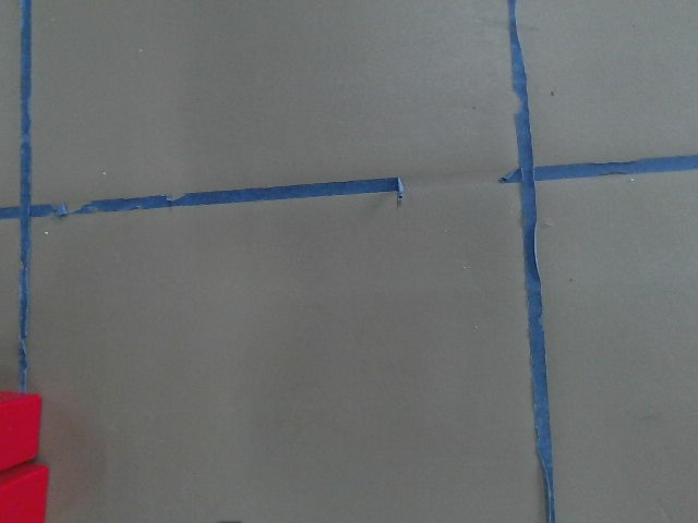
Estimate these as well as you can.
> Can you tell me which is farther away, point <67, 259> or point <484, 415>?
point <67, 259>
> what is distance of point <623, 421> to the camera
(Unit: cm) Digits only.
33.7
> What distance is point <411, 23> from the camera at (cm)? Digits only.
38.0
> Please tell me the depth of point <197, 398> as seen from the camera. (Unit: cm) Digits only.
37.9
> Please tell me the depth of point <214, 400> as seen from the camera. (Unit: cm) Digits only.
37.7
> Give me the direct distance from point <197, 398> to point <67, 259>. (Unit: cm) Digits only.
15.5
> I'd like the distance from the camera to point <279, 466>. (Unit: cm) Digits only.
36.7
